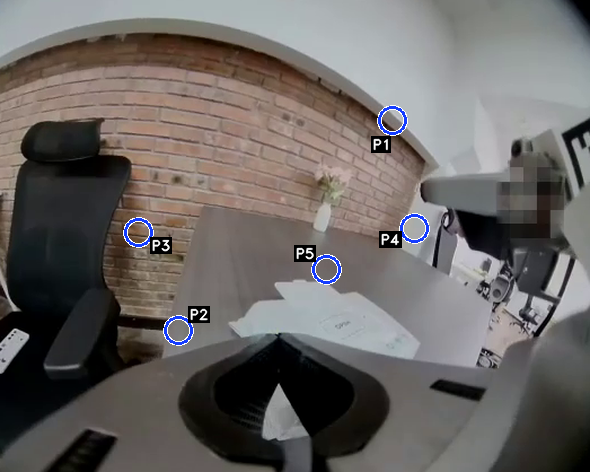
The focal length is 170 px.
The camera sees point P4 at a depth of 120.5 centimeters.
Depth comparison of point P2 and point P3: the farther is point P3.
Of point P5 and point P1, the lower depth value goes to point P5.
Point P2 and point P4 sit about 150.8 centimeters from each other.
